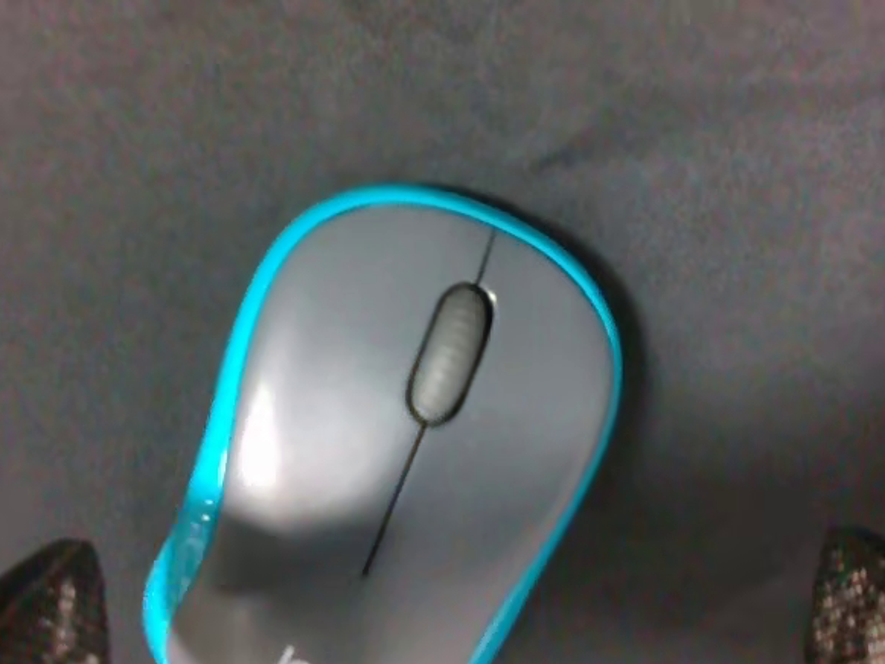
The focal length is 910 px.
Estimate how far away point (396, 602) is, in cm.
13.4
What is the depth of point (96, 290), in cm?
16.2
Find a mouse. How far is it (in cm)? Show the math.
Pixel: (413, 415)
Endpoints: (209, 415), (561, 534)
Span in the image = √((561 - 209)² + (534 - 415)²) = 372 px
Actual span ≈ 5.8 cm
Distance = focal length · actual span / span in the image = 910 · 5.8 / 372 = 14.2 cm
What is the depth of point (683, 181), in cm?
15.6
